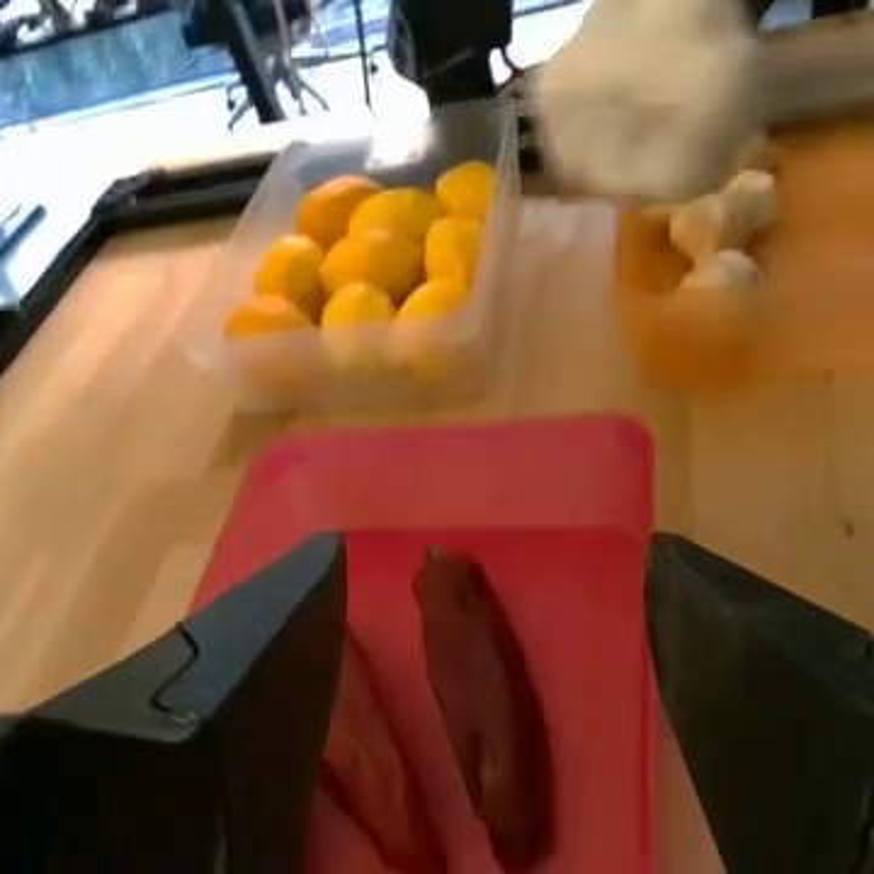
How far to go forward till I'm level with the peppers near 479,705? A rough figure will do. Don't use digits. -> fifteen centimetres
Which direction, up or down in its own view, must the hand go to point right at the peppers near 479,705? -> down
